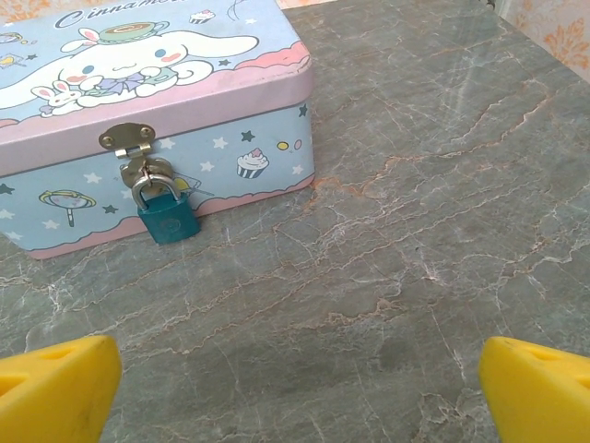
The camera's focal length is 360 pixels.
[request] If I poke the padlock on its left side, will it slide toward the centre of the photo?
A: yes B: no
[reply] A
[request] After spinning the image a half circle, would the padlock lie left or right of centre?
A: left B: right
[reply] B
